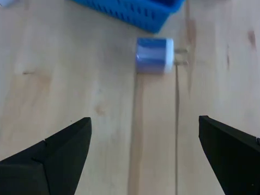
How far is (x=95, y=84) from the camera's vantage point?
0.187 meters

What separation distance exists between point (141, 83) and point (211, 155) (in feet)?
0.355

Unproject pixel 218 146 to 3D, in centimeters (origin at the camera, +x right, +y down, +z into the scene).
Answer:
(4.3, 2.4, 8.5)

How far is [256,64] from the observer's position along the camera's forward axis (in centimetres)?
18.6

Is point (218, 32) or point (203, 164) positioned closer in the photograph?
point (203, 164)

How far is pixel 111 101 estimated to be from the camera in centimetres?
18.3

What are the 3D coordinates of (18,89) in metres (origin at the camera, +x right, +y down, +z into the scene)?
(-0.119, -0.008, 0.189)

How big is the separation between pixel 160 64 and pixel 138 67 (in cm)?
2.2

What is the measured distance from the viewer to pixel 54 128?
17.9 centimetres

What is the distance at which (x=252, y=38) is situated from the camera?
192 mm

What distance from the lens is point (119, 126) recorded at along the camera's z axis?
0.177 meters

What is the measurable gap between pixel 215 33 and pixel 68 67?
0.168 m

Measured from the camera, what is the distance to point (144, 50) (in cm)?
16.3

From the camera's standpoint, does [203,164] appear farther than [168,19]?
No

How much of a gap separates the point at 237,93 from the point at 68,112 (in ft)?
0.571

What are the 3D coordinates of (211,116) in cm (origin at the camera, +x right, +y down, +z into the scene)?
(8.2, 1.9, 17.6)

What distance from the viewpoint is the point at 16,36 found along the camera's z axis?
0.667ft

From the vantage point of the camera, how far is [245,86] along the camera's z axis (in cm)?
18.1

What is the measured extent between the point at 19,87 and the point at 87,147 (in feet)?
0.448

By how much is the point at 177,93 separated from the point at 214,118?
4.3 cm

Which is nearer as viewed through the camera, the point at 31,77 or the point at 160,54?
the point at 160,54
